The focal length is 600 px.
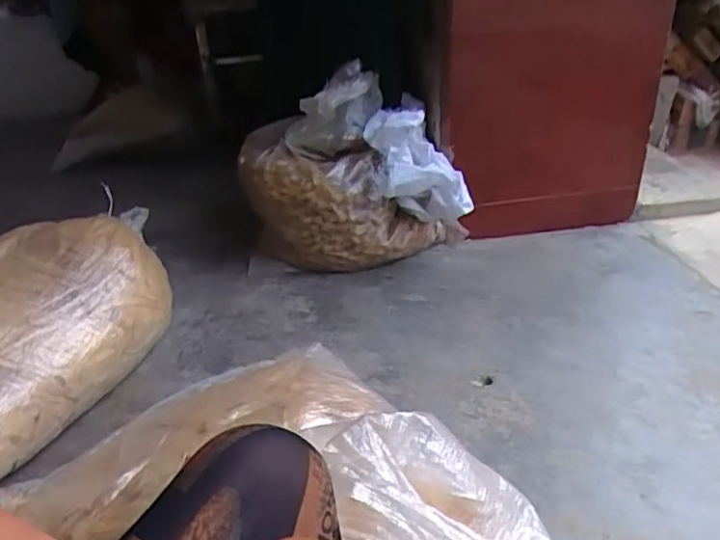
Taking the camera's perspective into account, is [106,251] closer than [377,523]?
No

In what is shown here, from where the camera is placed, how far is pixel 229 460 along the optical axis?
16.06 inches

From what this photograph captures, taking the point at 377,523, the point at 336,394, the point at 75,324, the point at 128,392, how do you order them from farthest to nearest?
the point at 128,392 → the point at 75,324 → the point at 336,394 → the point at 377,523

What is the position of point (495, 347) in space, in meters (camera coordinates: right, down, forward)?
(0.264, 0.151, 1.173)

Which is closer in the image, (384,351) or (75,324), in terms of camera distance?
(75,324)

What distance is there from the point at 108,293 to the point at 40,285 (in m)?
0.107

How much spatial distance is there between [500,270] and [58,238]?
934 mm

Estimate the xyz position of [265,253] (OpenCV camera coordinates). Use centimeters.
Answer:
(-24.3, -4.4, 155.5)

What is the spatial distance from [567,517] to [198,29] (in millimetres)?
2172

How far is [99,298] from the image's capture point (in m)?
1.047

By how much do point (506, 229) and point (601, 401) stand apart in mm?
672

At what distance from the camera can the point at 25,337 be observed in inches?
37.26

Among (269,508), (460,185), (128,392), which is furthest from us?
(460,185)

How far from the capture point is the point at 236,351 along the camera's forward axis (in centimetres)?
118.4

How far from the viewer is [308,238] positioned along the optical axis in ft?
4.533

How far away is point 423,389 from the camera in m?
1.070

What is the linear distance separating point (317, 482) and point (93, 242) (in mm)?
861

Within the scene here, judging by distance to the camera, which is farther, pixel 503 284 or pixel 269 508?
pixel 503 284

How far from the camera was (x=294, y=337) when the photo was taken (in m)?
1.208

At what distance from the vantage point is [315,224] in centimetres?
134.9

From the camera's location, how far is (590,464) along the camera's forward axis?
903 millimetres

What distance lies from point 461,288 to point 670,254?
56.0 centimetres

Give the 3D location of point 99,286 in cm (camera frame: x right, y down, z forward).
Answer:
(-45.6, 2.9, 105.9)
